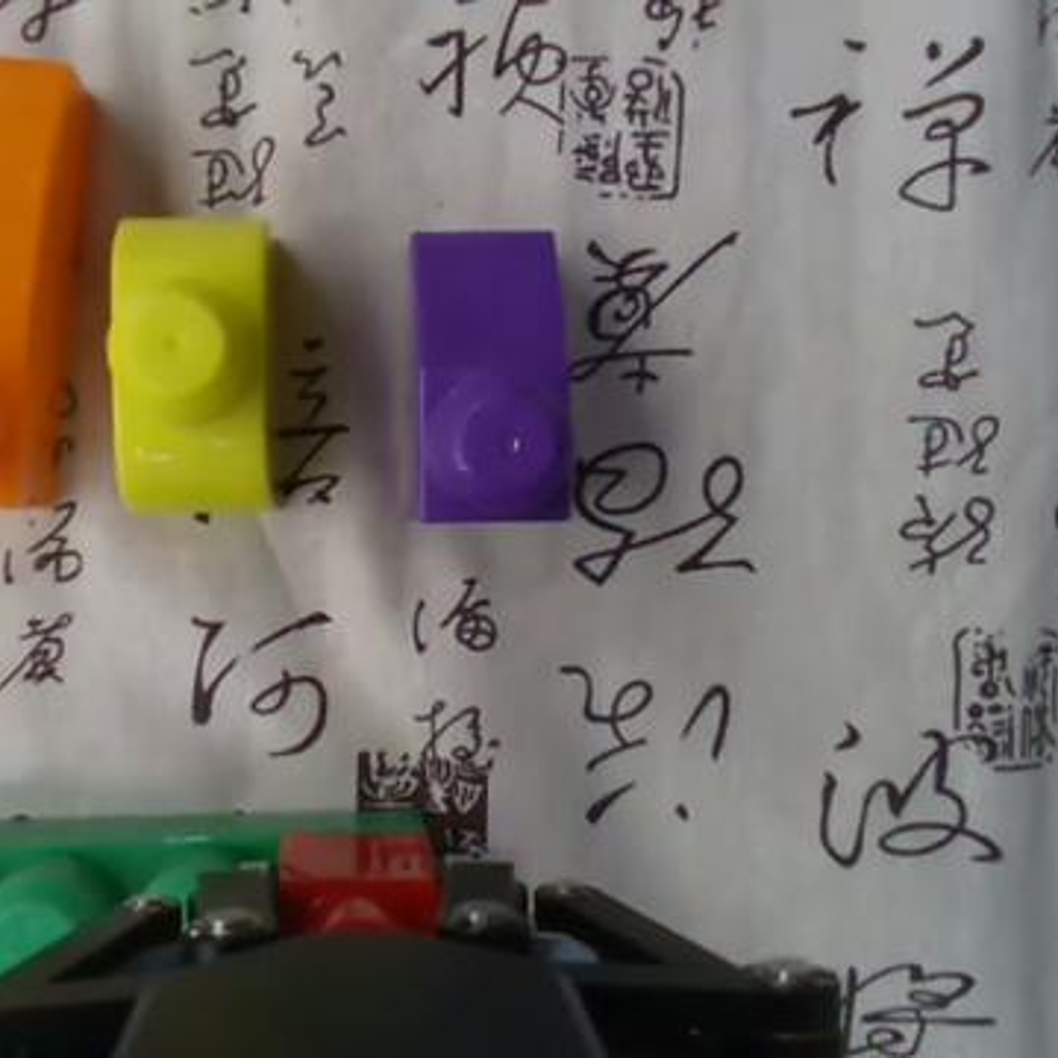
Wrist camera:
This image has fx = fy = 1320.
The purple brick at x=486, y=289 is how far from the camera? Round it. ~27 centimetres
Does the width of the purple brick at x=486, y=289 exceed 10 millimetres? yes
